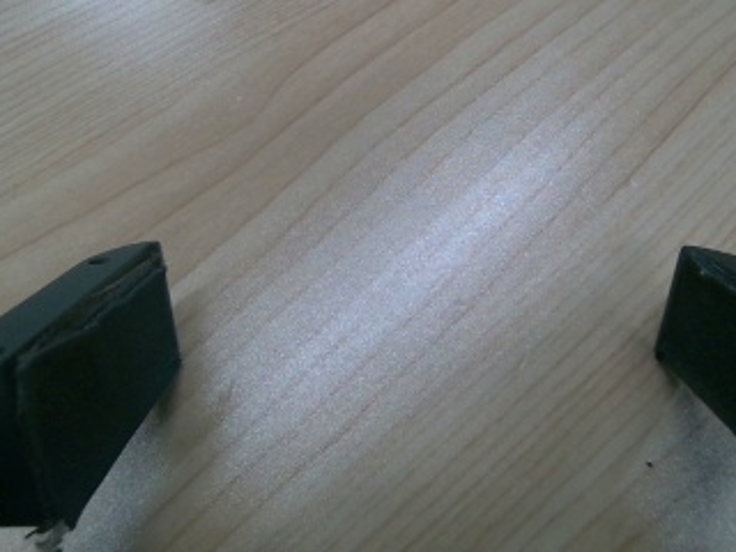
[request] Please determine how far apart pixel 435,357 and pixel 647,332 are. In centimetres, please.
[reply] 4.4 centimetres
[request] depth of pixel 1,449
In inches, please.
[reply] 2.3 inches
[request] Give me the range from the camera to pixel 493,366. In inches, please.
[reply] 3.8 inches
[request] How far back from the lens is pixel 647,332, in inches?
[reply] 3.9 inches
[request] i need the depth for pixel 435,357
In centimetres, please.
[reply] 9.8 centimetres
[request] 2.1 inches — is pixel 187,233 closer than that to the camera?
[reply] nope
